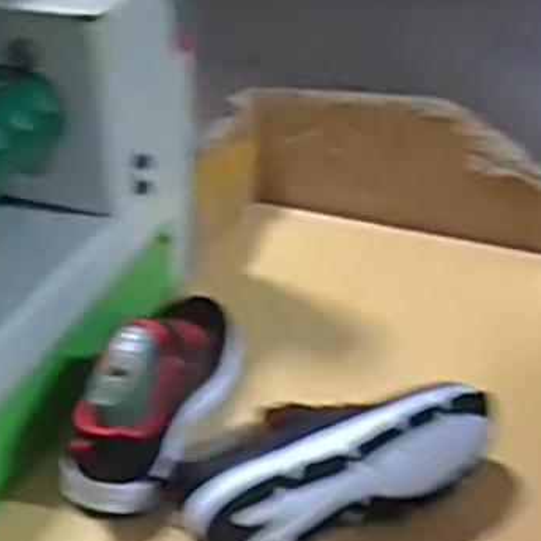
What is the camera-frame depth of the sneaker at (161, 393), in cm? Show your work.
Opposite edges: (213, 299), (73, 505)
True size across the view ~ 19.9 cm
Size in pixels = sqrt((213 - 73)**2 + (505 - 299)**2) = 249 px
Focal length ~ 940 px
Depth = focal length * true size / size in pixels = 940 * 19.9 / 249 = 75.1 cm
